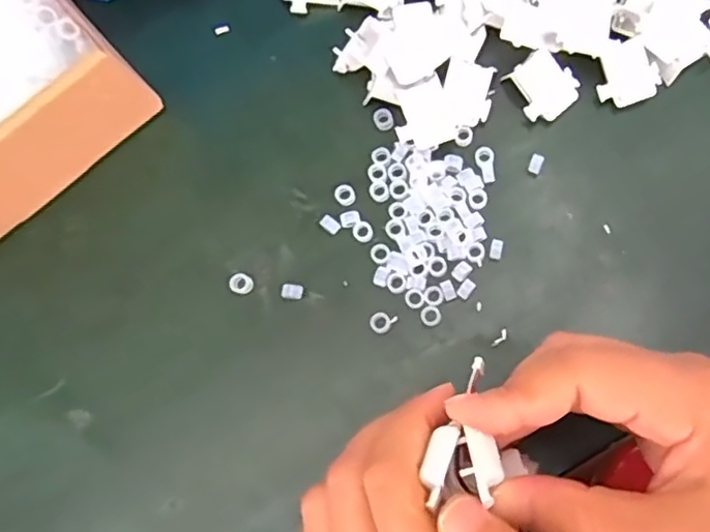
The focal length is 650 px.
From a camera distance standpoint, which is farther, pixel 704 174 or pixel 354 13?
pixel 354 13

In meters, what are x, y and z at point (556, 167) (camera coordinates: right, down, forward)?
(0.096, -0.047, 0.298)

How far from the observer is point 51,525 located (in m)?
0.310

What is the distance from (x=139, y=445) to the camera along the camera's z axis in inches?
12.28

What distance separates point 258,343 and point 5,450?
11.8 centimetres

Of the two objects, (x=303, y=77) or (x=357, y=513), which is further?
(x=303, y=77)

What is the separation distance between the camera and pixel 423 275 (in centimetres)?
29.7

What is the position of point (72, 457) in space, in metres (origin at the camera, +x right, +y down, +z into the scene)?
(-0.119, 0.084, 0.315)

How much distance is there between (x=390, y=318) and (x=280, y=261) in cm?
5.8

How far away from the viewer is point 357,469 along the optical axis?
0.214 meters

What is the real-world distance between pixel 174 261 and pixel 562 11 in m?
0.219

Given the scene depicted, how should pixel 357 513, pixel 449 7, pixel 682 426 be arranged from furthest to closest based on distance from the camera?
pixel 449 7 > pixel 357 513 > pixel 682 426

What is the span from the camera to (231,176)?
32.9 cm

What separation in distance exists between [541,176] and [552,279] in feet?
0.164

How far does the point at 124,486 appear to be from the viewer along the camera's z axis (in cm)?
30.9

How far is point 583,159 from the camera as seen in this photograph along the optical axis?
297 mm

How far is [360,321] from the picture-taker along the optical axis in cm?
30.1

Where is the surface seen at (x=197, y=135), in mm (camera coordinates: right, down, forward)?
(-73, -63, 337)

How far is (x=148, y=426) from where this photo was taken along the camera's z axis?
1.027 ft

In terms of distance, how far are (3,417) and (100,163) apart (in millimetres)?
123

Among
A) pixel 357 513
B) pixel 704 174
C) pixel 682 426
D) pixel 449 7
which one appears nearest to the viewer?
pixel 682 426

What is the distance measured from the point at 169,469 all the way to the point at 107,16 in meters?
0.221

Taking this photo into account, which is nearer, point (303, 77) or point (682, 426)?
point (682, 426)
